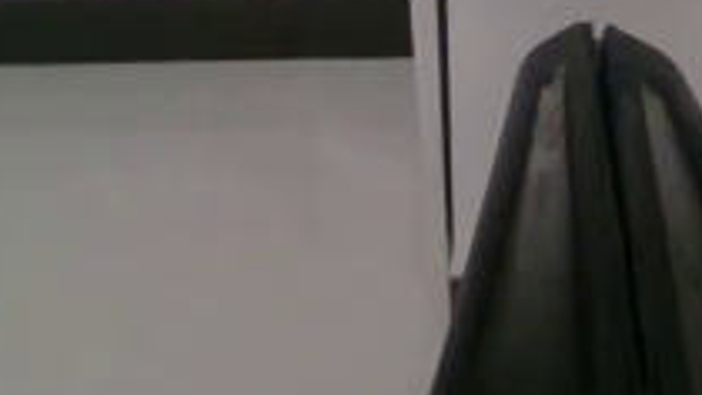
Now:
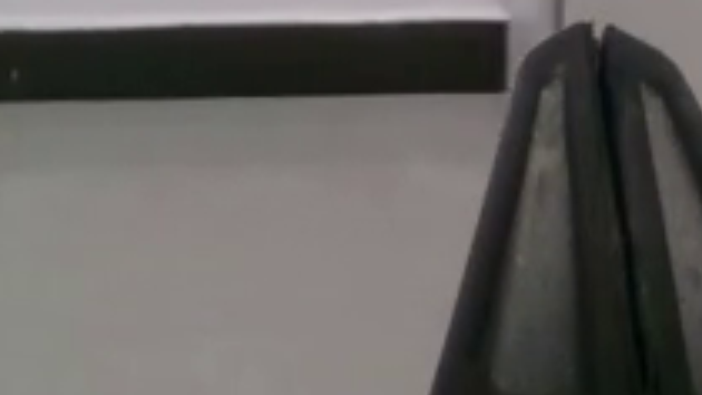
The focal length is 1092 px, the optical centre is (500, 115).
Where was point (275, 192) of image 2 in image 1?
[159, 183]
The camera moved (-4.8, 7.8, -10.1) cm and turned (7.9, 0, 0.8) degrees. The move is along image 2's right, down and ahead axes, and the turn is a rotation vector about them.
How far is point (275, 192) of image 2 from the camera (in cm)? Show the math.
Match in image 1: (159, 183)
Lens distortion: small
With the camera's turn undone = (159, 183) rotated by (-7.9, 0, -0.8) degrees = (155, 341)
Parallax in y = 341 - 192 = 149 px
Pixels from centre = 341 - 115 = 226 px
Depth = (focal length * move down - pixels from centre * move ahead) / parallax = (1092 * 7.8 - 226 * (-10.1)) / 149 = (8517.6 - (-2282.6)) / 149 = 10800.2 / 149 = 72.5 cm
